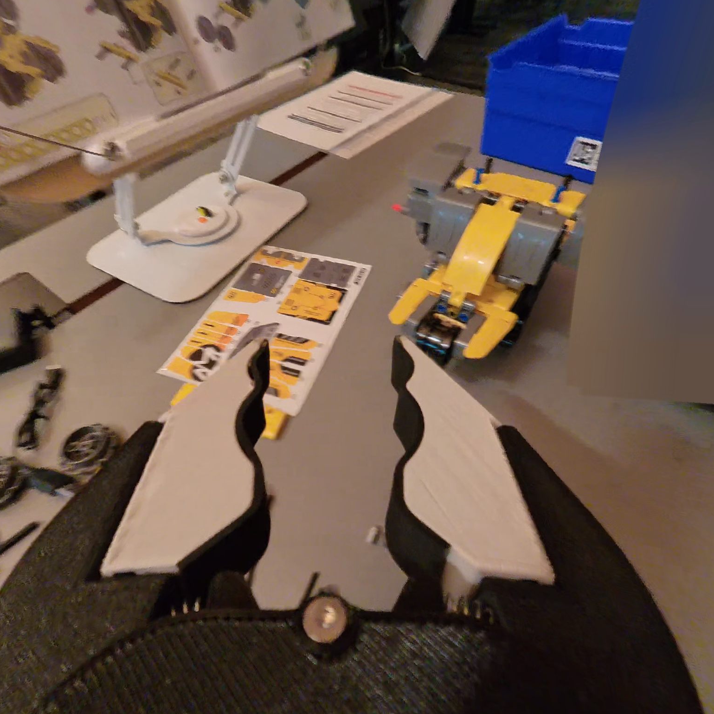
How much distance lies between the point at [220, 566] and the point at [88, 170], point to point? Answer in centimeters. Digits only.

30.0

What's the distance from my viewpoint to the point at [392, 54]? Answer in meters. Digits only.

2.648

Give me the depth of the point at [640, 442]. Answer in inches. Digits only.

10.7

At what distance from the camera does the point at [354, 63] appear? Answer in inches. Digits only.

84.0

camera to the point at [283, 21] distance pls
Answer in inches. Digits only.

12.8

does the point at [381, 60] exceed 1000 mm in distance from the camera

Yep

